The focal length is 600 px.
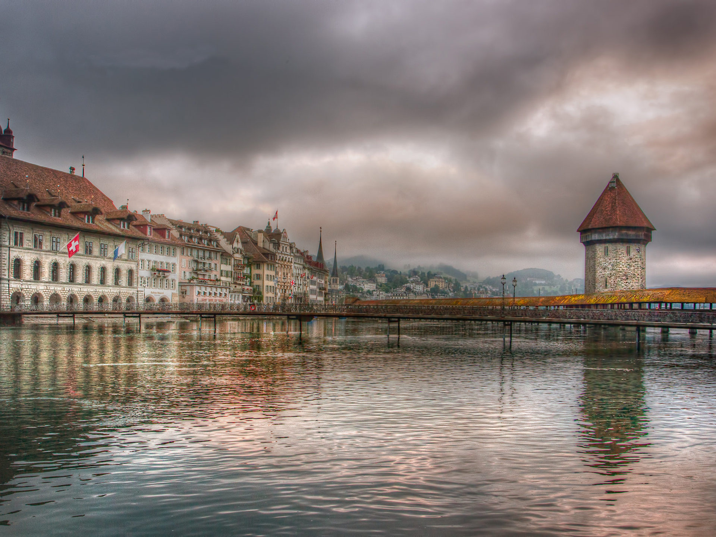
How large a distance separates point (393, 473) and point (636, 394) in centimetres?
1740

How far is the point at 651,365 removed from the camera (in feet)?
135

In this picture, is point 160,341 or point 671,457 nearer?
point 671,457

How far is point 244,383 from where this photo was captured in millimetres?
28594

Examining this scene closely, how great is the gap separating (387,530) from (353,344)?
4742 centimetres

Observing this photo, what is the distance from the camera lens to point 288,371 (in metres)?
33.8

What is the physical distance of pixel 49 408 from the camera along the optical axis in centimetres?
2083

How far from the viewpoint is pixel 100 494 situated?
12.0 m

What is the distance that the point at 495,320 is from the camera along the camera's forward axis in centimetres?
6262

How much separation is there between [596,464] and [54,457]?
43.1 feet

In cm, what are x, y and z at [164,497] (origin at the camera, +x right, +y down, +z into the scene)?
(-380, 449, 1184)

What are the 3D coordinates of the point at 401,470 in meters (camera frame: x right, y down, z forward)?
(1.01, 4.64, 13.90)

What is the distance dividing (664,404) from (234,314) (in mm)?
54556

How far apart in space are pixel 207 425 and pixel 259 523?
335 inches

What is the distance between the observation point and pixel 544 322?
2426 inches

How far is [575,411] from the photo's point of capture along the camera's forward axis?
22094 millimetres

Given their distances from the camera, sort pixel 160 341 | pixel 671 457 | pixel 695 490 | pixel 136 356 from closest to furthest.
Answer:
pixel 695 490
pixel 671 457
pixel 136 356
pixel 160 341

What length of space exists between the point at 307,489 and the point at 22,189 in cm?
7959

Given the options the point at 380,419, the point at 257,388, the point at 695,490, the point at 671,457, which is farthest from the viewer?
the point at 257,388

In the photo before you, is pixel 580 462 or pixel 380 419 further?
pixel 380 419

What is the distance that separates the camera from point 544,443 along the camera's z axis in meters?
16.8

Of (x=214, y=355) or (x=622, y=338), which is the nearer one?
(x=214, y=355)

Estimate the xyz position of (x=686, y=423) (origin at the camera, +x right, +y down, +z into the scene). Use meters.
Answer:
(10.99, 5.19, 20.17)
